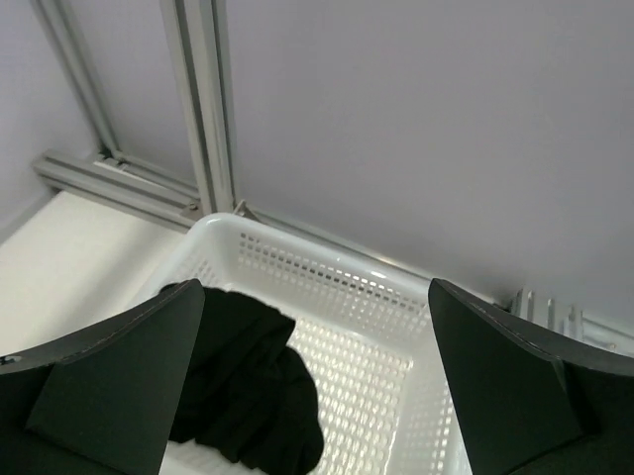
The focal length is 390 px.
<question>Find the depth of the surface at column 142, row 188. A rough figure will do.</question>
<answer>Maybe 57 cm.</answer>
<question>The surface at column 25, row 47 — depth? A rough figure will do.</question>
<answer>Roughly 50 cm.</answer>
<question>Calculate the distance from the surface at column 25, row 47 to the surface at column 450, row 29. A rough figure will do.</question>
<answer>The distance is about 53 cm.</answer>
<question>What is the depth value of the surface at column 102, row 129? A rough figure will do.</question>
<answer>Estimated at 64 cm.</answer>
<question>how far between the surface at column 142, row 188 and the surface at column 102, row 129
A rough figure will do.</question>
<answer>Approximately 17 cm.</answer>
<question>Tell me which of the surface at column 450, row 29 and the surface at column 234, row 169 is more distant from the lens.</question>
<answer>I think the surface at column 234, row 169.</answer>
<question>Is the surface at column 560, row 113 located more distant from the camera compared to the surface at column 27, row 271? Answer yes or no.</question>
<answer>No</answer>
